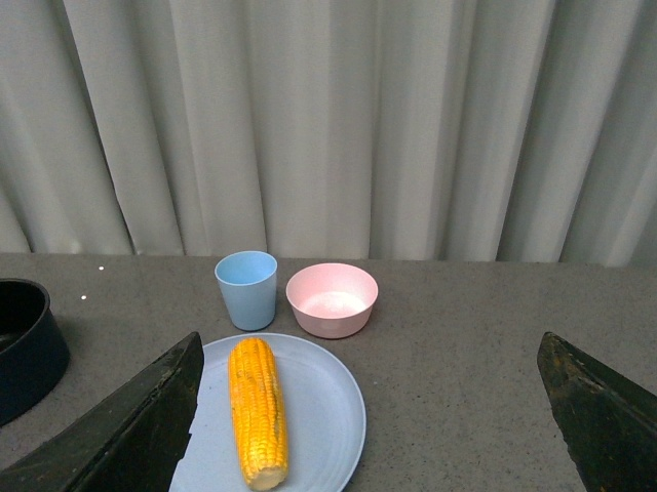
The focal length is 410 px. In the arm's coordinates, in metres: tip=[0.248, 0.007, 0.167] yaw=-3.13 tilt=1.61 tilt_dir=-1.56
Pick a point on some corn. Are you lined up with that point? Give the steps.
Corn: at (257, 395)
Going straight down, the gripper lands: below the picture
Error right in the picture ≈ -0.084 m
Error up in the picture ≈ 0.198 m
Picture right, in the arm's axes = (cos(yaw), sin(yaw)) = (cos(-3.13), sin(-3.13)) = (-1.000, -0.012)
Picture up, in the arm's axes = (-sin(yaw), cos(yaw)) = (0.012, -1.000)
Move = error right × picture right + error up × picture up = -0.084 × (-1.000, -0.012) + 0.198 × (0.012, -1.000) = (0.086, -0.197) m
New position = tip + move = (0.248, 0.007) + (0.086, -0.197) = (0.334, -0.190) m
Length of the move = √(0.086² + (-0.197)²) = 0.215 m
Lined up (within 0.02 m)? 0.215 ≥ 0.02, so no
